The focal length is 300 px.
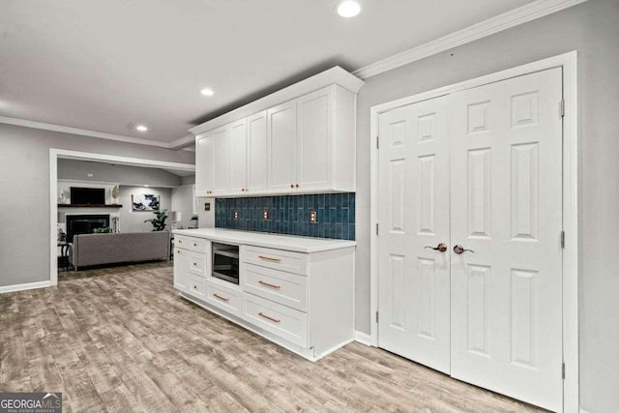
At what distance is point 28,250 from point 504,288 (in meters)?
6.25

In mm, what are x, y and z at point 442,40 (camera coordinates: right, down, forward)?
(1016, -1271, 2285)

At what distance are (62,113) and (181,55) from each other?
281cm

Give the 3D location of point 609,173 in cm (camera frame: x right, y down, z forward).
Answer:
(170, -19, 170)

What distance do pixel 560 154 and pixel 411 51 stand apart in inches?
52.6

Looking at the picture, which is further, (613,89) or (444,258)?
(444,258)

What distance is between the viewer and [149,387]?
208 centimetres

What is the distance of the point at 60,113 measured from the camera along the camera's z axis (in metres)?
4.18

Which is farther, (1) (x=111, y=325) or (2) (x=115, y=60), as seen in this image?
(1) (x=111, y=325)

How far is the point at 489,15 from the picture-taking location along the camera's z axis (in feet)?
6.63

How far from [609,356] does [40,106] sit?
6.05 metres

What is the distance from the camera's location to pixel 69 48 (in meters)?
2.47

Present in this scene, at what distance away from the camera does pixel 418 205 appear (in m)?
2.42

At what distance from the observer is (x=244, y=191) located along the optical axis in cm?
359

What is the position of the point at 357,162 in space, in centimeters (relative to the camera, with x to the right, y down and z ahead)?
(45, -41, 284)

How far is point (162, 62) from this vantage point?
107 inches

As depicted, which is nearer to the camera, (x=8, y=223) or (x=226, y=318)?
(x=226, y=318)

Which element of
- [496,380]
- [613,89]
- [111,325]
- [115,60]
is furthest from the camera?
[111,325]

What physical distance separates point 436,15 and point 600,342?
225 centimetres

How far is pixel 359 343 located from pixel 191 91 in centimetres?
321

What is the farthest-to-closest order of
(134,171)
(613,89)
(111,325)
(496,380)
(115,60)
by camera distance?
(134,171) → (111,325) → (115,60) → (496,380) → (613,89)

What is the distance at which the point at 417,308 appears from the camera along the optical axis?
2.41 meters

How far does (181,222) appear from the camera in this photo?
1095 centimetres
